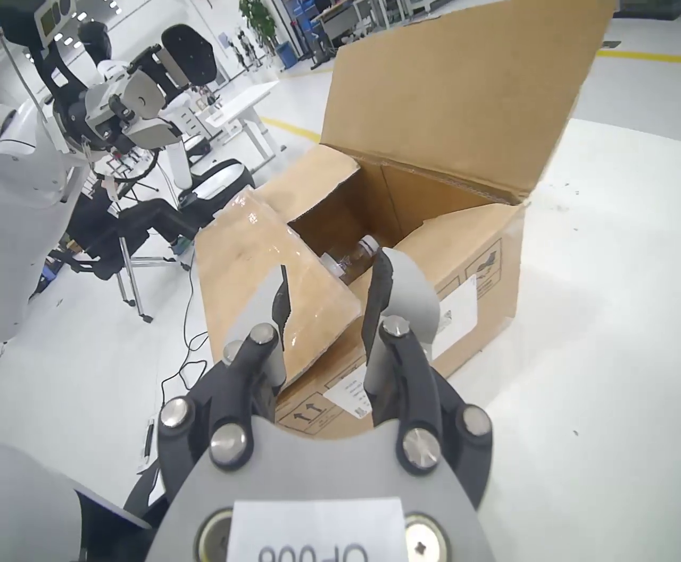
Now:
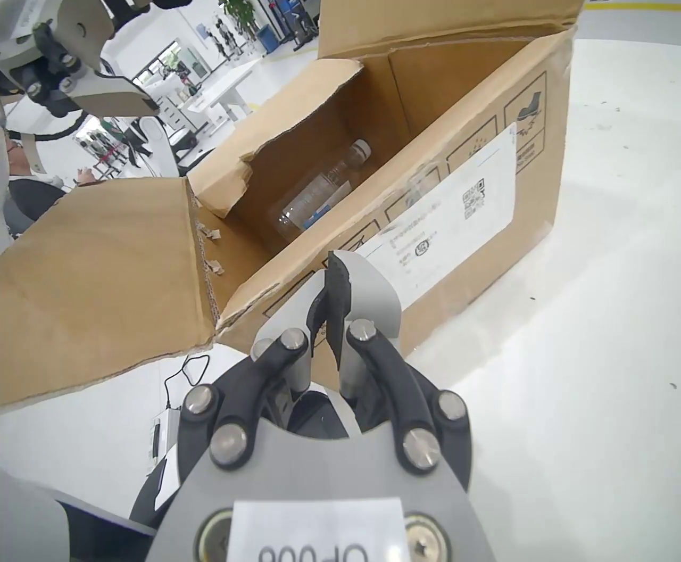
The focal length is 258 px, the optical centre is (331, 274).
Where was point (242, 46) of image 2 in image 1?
[261, 58]
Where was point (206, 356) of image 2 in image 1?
[203, 361]
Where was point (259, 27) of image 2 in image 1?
[280, 43]
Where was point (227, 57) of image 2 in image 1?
[246, 68]
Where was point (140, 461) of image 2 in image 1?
[131, 458]
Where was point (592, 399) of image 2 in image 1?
[513, 436]
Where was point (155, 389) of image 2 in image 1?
[151, 390]
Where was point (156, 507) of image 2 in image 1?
[149, 503]
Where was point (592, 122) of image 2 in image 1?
[553, 203]
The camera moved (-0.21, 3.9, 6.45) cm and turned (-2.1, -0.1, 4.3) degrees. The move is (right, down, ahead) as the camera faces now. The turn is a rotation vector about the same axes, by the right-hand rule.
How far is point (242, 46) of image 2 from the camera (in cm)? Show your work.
In image 1: (261, 58)
Lens distortion: too large to triangulate
Depth ≈ 498.0 cm
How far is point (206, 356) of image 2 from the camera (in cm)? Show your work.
In image 1: (203, 361)
Lens distortion: small
Corrected for the turn = (203, 361) rotated by (2.1, 0.1, -4.3) degrees = (212, 360)
Disparity in x = 212 - 206 = 6 px, too small to triangulate
Depth ≈ 128.1 cm
